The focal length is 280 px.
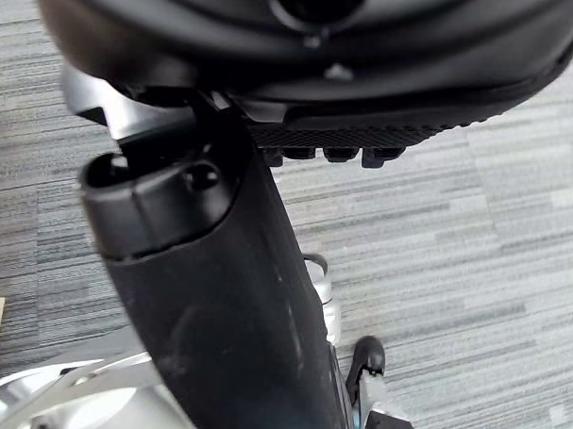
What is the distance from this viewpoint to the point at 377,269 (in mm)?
620

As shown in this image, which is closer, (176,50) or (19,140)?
(176,50)

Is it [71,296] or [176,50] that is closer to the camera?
[176,50]

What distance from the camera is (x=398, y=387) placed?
58.2cm

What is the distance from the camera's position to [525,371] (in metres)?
0.579

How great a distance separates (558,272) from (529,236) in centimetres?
9.9

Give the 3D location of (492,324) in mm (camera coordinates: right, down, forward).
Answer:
(441, 237, 596)

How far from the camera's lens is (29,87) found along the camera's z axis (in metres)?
0.717

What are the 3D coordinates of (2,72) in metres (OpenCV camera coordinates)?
(-0.727, -0.365, 0.732)

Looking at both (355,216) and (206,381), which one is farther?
(355,216)

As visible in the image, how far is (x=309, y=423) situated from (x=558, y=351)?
809 millimetres

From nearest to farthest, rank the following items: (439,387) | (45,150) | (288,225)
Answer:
1. (288,225)
2. (439,387)
3. (45,150)

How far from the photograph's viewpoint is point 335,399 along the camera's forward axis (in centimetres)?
8.2

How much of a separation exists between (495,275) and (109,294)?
832 millimetres

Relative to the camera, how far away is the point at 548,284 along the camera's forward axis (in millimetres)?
605

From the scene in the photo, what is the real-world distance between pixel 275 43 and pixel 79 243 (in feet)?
2.448

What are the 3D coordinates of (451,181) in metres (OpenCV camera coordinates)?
(0.382, -0.076, 0.648)

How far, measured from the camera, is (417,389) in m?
0.580

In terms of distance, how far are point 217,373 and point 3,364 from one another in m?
0.830

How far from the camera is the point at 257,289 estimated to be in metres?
0.063

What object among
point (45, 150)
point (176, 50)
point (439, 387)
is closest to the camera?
point (176, 50)

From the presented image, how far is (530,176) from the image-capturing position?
2.117 ft

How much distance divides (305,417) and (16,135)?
36.56 inches
